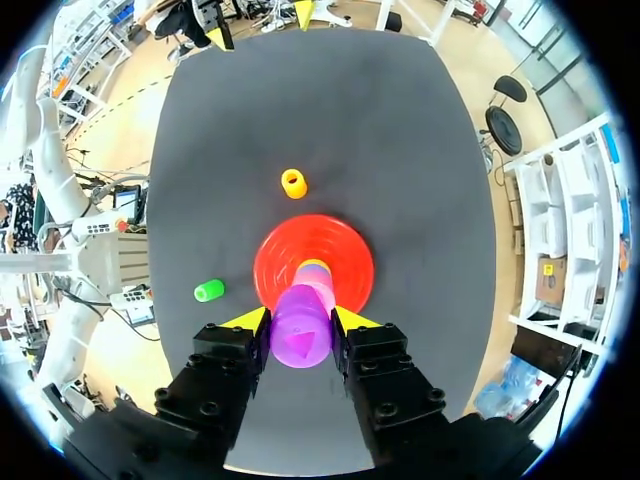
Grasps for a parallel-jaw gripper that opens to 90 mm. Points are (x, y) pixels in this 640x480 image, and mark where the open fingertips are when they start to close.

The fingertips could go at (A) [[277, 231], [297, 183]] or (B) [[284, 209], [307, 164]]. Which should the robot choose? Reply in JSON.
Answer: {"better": "B", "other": "finger_hits_object"}

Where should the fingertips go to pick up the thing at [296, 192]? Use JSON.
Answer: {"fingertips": [[279, 194], [311, 179]]}

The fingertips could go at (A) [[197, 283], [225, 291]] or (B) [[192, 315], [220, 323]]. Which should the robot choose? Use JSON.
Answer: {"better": "A", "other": "misses"}

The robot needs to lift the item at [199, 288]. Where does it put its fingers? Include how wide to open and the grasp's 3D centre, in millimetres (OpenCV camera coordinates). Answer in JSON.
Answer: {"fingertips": [[206, 275], [218, 304]], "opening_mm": 46, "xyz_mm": [-144, 84, 287]}

